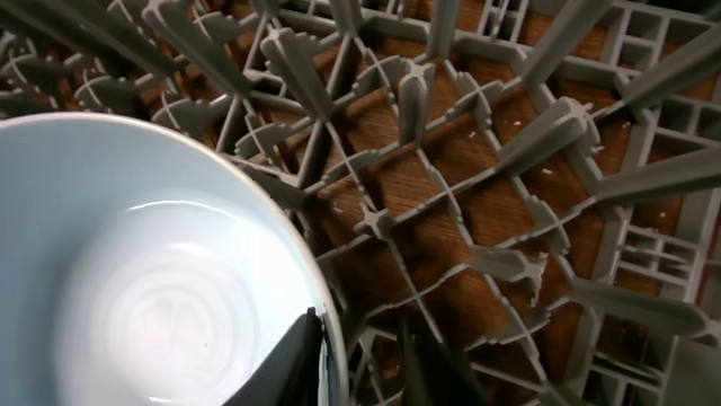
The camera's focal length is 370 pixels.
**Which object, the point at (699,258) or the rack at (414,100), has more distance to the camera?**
the point at (699,258)

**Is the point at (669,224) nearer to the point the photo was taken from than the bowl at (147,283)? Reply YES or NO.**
NO

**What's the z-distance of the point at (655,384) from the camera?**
roughly 17.3 cm

